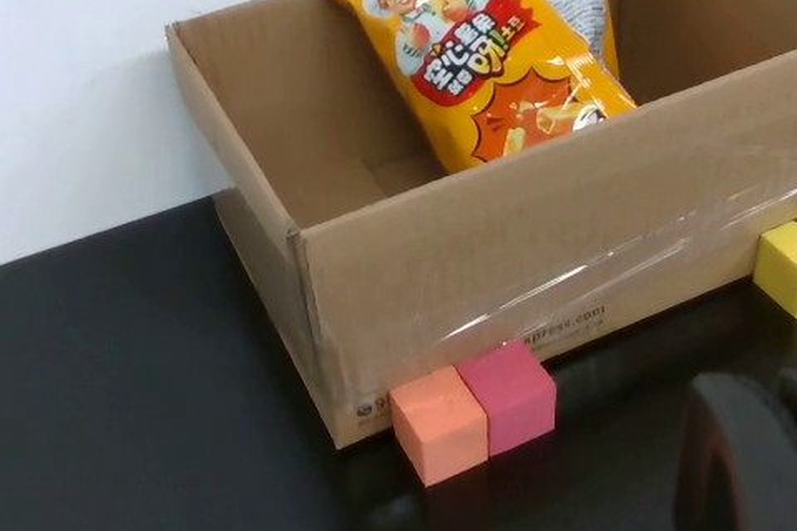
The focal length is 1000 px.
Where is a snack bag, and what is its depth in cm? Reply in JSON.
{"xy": [497, 47], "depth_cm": 55.5}
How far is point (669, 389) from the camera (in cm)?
51.9
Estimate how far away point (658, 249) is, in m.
0.525
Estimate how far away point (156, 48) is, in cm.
61.9
